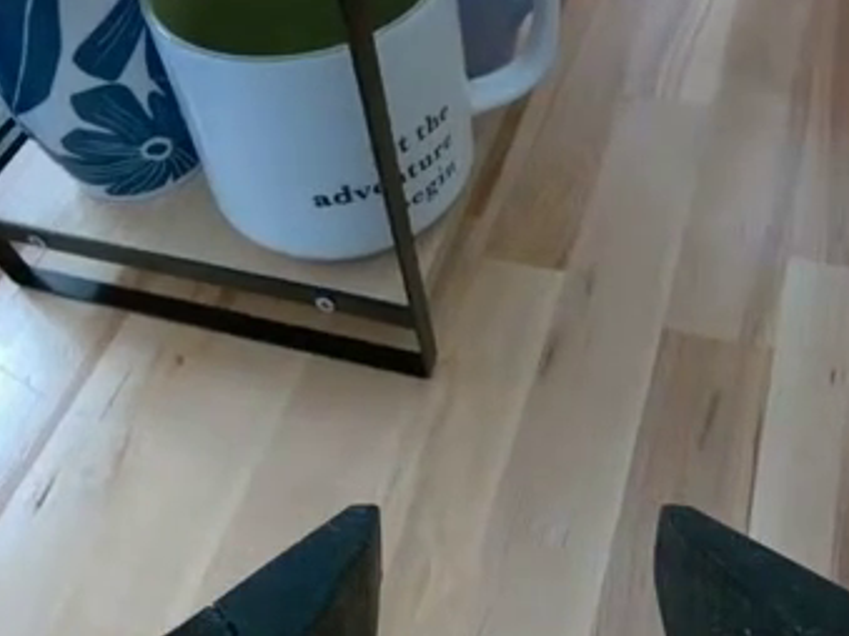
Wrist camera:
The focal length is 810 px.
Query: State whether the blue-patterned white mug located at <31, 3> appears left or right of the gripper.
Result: Left.
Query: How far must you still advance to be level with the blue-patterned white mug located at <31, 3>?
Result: 17 centimeters.
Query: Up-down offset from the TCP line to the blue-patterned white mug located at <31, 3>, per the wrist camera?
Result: 9 centimeters up.
